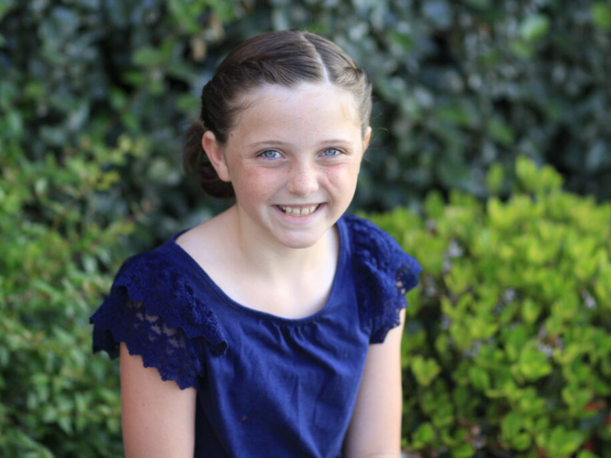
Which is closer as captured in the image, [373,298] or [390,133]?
[373,298]

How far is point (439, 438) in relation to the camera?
226 centimetres

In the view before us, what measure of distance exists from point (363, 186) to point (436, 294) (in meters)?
1.07

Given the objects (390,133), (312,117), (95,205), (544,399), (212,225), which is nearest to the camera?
(312,117)

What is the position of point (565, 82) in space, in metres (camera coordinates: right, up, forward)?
(1.43, 0.80, 4.13)

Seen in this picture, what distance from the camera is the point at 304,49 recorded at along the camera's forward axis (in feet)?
5.38

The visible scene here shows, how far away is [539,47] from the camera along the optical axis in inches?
158

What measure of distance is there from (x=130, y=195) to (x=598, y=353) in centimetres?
192

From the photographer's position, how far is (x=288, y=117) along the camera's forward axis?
62.0 inches

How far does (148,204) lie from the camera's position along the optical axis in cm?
286

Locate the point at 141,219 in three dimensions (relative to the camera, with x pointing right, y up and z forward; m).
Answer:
(-0.66, 0.04, 3.01)

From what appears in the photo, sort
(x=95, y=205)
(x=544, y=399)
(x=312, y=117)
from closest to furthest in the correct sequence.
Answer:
(x=312, y=117) < (x=544, y=399) < (x=95, y=205)

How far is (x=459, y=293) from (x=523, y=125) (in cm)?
193

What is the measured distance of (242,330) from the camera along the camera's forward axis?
1.73 metres

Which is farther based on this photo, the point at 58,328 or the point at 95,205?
the point at 95,205

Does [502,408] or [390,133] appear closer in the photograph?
[502,408]

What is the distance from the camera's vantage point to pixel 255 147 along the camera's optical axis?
63.2 inches

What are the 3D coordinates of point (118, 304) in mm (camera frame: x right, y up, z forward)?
(-428, -172, 1711)

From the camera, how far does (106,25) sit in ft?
9.77

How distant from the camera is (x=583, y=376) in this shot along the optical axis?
2.28 metres

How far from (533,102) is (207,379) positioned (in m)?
2.95

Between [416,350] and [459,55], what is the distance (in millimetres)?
1867

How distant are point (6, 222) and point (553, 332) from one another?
1749 millimetres
